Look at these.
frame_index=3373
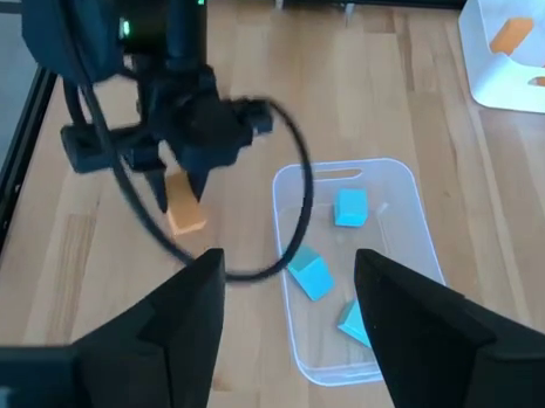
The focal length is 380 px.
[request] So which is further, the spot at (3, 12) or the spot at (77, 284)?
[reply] The spot at (3, 12).
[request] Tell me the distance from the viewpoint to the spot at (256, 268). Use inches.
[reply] 16.2 inches.
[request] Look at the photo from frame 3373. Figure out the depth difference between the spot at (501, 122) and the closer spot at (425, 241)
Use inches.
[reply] 5.7 inches.
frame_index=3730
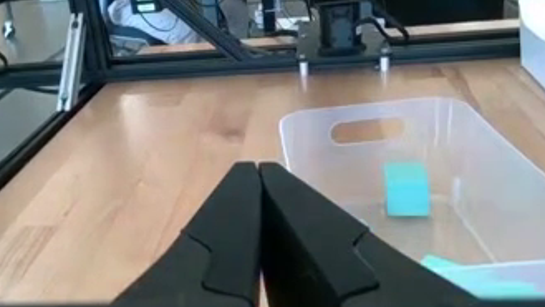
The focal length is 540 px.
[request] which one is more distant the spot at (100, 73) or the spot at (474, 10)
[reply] The spot at (474, 10).
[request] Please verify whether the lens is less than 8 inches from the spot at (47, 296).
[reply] No.
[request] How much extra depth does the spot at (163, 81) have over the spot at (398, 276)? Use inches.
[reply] 27.8 inches.
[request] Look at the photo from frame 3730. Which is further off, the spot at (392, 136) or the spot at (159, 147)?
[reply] The spot at (159, 147).
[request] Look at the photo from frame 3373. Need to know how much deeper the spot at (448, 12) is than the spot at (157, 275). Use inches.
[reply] 7.9 inches.
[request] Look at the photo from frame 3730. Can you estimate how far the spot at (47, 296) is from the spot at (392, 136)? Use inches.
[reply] 11.6 inches.
